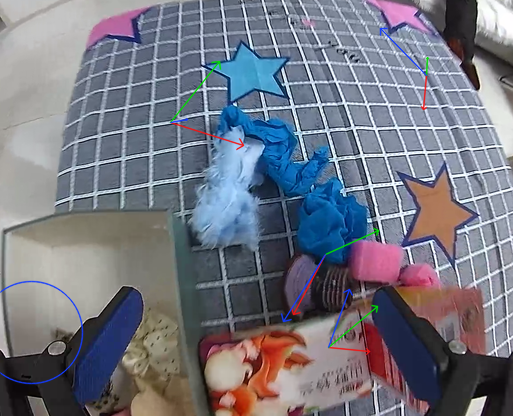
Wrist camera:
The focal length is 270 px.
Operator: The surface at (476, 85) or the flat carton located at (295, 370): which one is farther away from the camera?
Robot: The surface at (476, 85)
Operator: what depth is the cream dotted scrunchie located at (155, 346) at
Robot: About 23.8 cm
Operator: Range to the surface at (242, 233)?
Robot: About 27.8 cm
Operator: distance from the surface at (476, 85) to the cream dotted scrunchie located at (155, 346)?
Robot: About 189.7 cm
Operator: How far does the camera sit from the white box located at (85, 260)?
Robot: About 28.3 cm
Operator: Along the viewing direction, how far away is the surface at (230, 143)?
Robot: About 28.9 cm
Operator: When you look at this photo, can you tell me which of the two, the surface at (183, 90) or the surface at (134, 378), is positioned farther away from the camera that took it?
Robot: The surface at (183, 90)
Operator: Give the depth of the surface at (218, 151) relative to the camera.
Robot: About 29.6 cm
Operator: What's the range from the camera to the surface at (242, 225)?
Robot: About 27.7 cm
